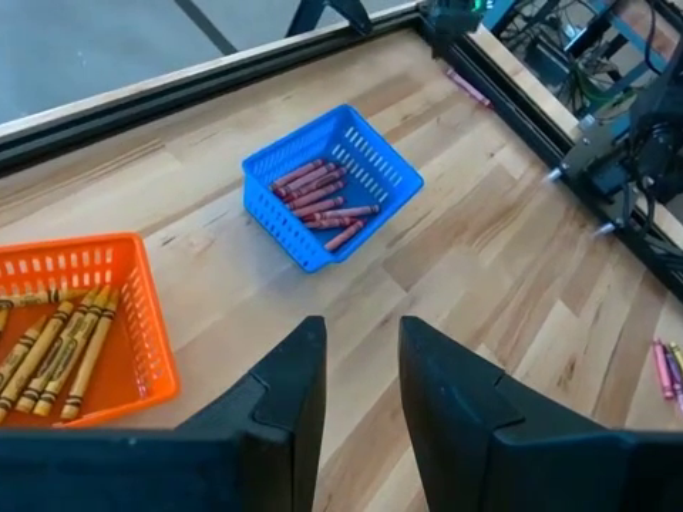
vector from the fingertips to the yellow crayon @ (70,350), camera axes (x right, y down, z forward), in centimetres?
(-17.4, 4.0, 18.6)
